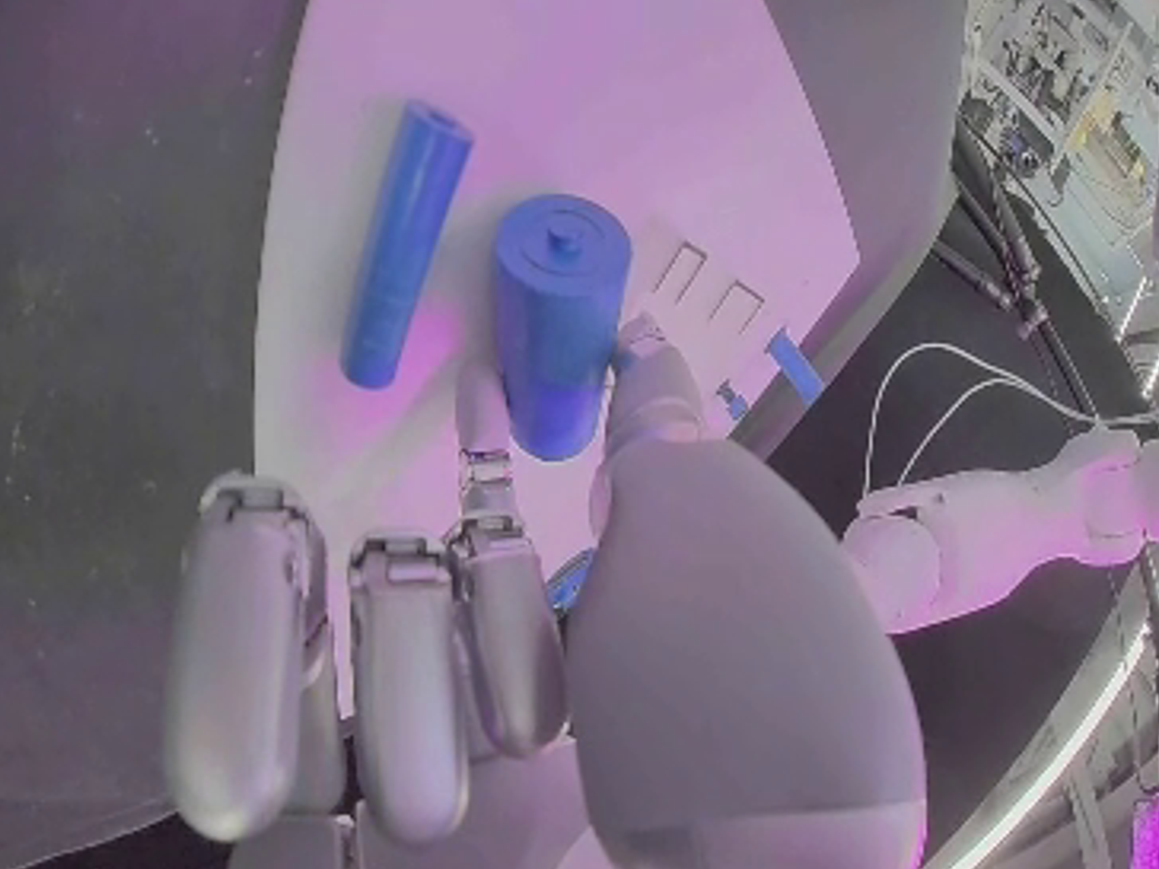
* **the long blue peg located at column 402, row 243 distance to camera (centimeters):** 7
